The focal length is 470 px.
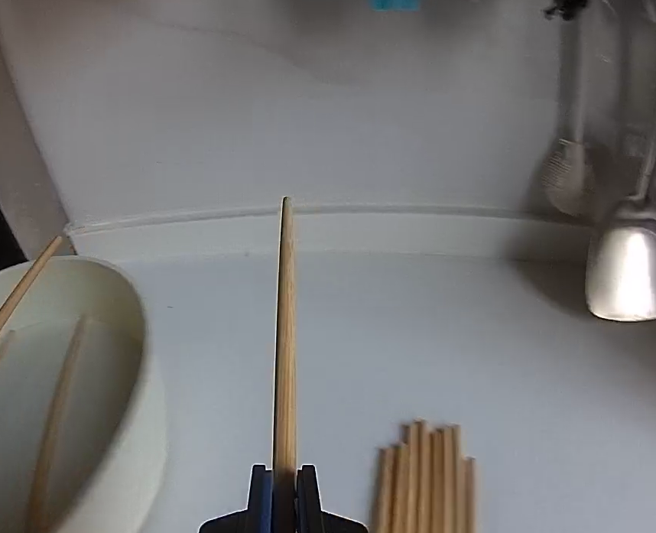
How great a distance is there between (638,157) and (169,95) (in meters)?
0.400

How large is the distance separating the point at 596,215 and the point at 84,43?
1.521ft

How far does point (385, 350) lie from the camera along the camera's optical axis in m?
0.331

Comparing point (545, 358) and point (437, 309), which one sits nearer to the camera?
point (545, 358)

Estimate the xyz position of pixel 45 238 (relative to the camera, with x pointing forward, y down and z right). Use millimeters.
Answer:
(413, -41, -279)

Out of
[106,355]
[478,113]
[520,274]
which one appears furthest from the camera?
[520,274]

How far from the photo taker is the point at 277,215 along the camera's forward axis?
0.423m

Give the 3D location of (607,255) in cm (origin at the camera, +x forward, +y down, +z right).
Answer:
(31.1, -1.9, 20.9)

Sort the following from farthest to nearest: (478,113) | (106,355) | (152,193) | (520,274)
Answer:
(152,193) > (520,274) > (478,113) > (106,355)

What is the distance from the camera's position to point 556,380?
297 millimetres

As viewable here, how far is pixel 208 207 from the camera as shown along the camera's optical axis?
43.7cm

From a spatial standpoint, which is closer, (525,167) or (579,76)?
(579,76)

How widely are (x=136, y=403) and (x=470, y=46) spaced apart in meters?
0.333

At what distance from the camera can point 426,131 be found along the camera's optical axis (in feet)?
1.225

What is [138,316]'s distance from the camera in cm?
29.2

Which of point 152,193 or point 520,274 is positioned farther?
point 152,193

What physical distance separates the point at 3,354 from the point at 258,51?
325mm

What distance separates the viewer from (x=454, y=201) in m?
0.405

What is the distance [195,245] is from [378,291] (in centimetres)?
18.6

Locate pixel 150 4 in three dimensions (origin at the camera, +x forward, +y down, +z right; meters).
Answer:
(0.323, -0.223, -0.133)

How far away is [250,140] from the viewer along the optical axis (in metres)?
0.394

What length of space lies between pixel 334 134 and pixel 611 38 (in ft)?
0.817

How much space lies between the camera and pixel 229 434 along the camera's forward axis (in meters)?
0.281
